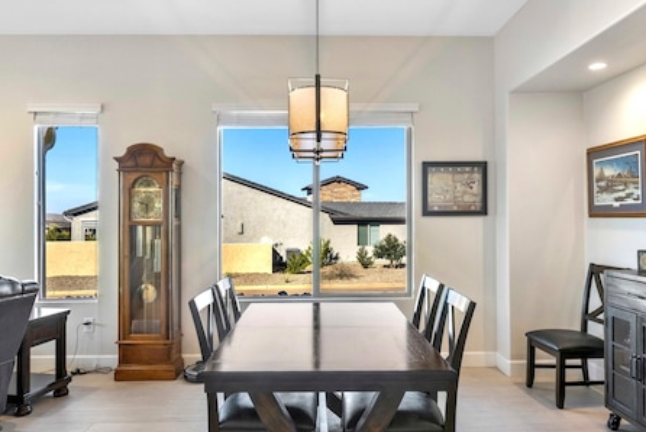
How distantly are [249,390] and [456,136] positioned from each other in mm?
3349

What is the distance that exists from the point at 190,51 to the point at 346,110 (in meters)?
2.49

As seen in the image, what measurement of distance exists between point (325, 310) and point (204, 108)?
235 cm

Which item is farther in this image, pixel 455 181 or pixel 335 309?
pixel 455 181

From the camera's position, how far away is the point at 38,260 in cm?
455

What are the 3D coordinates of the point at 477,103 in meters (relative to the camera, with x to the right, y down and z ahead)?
(1.38, -1.00, 4.57)

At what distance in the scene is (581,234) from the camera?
13.8ft

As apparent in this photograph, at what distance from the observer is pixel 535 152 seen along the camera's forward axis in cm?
420

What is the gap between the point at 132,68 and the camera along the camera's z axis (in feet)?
14.9

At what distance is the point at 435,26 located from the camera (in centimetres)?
437

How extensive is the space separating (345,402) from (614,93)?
10.1 feet

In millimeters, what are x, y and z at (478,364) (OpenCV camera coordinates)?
(1384, 1322, 4466)

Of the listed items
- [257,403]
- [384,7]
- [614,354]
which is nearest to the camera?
[257,403]

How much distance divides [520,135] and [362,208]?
147cm

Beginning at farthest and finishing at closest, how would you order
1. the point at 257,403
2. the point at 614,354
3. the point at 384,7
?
the point at 384,7
the point at 614,354
the point at 257,403

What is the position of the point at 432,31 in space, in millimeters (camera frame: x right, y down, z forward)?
(953, -1606, 4474)

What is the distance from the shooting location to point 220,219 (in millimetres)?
4607

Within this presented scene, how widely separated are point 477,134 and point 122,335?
11.5 feet

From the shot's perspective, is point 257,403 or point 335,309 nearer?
point 257,403

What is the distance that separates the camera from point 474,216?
454 cm

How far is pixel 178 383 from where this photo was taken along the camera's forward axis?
4024mm

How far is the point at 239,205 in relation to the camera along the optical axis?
4666 millimetres
